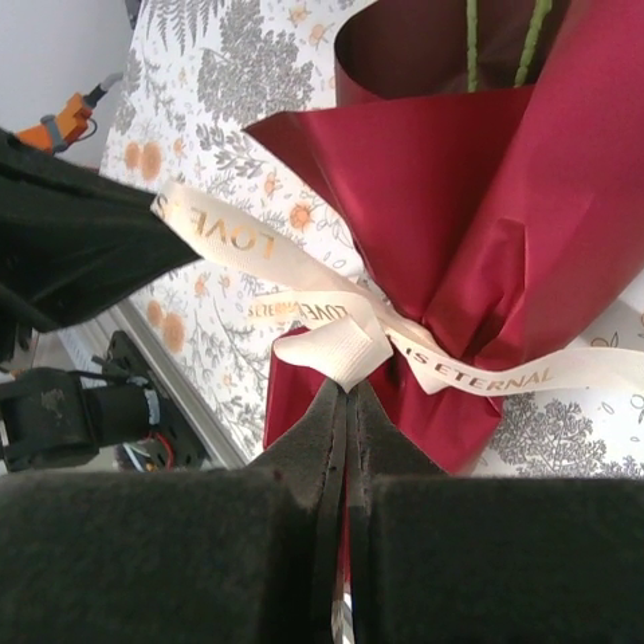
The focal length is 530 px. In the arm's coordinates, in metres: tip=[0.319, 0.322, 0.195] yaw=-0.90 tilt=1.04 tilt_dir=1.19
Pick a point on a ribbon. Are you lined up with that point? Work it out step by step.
Ribbon: at (554, 369)
Going straight down, the gripper lands at: (525, 358)
Gap right in the picture ≈ 0.007 m
Gap up in the picture ≈ -0.006 m
Picture right, in the arm's axes = (cos(yaw), sin(yaw)) = (cos(-0.90), sin(-0.90)) = (0.622, -0.783)
Picture up, in the arm's axes = (-sin(yaw), cos(yaw)) = (0.783, 0.622)
Move = gap right * picture right + gap up * picture up = 0.007 * (0.622, -0.783) + (-0.006) * (0.783, 0.622) = (0.000, -0.009) m
Goal = tip + move = (0.319, 0.322) + (0.000, -0.009) = (0.319, 0.313) m
Length of the move = sqrt(0.000^2 + (-0.009)^2) = 0.009 m
Lined up (within 0.02 m)? 0.009 < 0.02, so yes
